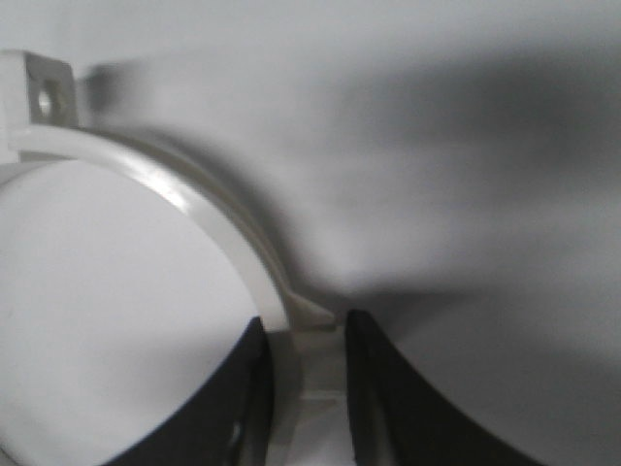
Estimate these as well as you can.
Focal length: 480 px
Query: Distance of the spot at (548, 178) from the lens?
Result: 0.112 meters
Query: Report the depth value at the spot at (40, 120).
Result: 0.106 meters
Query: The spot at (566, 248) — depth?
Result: 0.113 meters
